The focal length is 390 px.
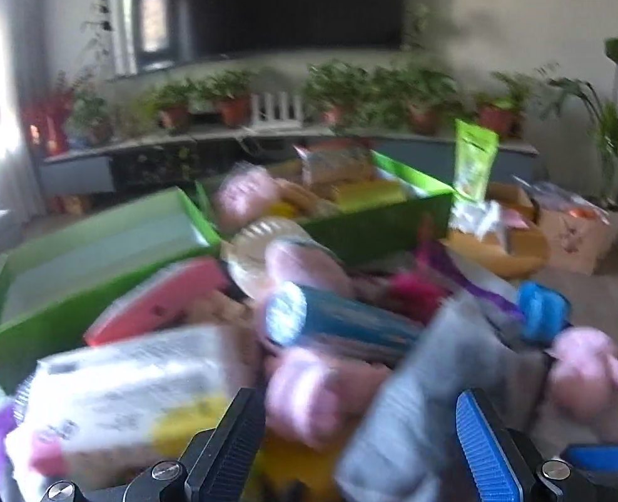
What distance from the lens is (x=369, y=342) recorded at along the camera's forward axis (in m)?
0.214

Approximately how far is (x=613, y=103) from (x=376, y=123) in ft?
3.147

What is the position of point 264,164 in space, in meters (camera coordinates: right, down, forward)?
(-0.219, -0.417, 1.816)

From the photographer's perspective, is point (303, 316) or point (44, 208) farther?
point (44, 208)

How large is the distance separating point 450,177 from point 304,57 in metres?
0.843

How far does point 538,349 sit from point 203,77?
74.04 inches

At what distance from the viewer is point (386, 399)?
178 mm

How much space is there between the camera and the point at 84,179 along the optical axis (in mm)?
1935

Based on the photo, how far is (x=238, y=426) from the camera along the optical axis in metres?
0.091

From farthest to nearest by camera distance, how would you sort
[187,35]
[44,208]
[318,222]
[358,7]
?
[44,208] > [187,35] > [358,7] > [318,222]

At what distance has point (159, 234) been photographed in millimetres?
487

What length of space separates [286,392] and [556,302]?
241 mm

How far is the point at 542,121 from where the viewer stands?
139.0 cm

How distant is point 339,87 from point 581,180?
1169mm

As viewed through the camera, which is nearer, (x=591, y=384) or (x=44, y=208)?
(x=591, y=384)

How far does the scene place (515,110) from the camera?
1.302 metres

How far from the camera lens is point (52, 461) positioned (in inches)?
5.65

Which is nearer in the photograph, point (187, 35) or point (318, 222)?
point (318, 222)

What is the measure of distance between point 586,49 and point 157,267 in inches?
72.50

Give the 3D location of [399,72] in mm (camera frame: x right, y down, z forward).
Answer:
(332, -713, 1383)

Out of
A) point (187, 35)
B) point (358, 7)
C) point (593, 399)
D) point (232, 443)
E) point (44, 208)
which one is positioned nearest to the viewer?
point (232, 443)

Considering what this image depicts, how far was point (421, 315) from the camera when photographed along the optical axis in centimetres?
26.7

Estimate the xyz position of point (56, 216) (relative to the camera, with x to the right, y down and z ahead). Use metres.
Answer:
(-1.655, -0.265, 2.122)
